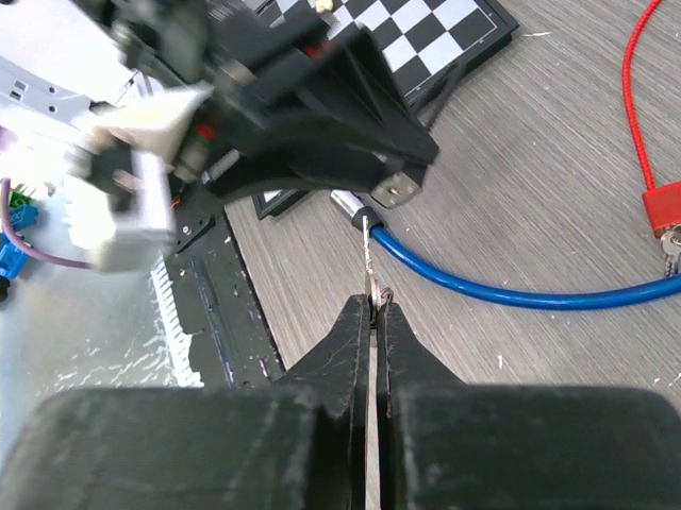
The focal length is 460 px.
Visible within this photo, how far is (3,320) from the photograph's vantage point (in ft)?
2.583

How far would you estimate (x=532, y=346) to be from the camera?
326 mm

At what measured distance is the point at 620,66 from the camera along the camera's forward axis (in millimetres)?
351

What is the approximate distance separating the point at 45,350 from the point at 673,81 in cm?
80.7

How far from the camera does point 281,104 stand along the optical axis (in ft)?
0.629

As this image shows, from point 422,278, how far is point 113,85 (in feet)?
2.288

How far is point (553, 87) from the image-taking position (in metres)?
0.379

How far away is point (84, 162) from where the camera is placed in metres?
0.166

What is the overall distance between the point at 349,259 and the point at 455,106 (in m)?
0.178

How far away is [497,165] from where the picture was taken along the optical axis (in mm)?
387

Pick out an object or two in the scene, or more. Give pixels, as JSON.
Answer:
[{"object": "key", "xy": [370, 271]}]

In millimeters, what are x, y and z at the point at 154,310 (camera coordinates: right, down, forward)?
(-223, 68, 582)

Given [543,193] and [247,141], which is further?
[543,193]

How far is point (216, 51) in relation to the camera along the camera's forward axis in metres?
0.204

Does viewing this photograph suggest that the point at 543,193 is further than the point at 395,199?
Yes

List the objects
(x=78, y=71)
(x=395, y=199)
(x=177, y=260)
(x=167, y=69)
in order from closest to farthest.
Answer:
(x=167, y=69)
(x=395, y=199)
(x=177, y=260)
(x=78, y=71)

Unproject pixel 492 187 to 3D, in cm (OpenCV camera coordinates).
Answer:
(13.0, -5.8, 38.3)

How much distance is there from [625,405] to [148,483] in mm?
34
